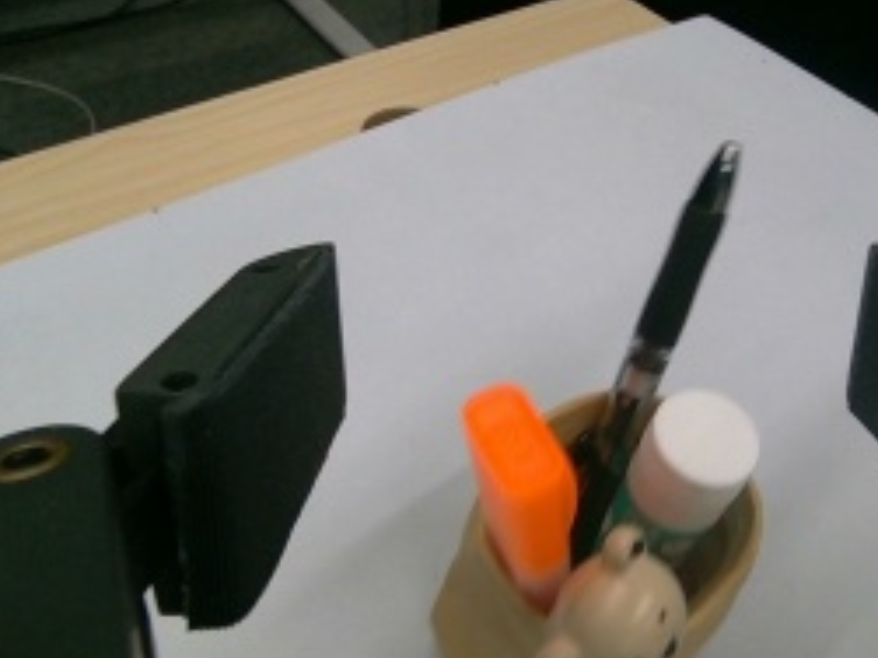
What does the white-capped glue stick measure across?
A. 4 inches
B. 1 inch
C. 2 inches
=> B
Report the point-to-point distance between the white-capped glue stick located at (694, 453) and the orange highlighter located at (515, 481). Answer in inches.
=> 2 inches
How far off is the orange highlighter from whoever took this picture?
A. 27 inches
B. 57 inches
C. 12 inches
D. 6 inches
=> D
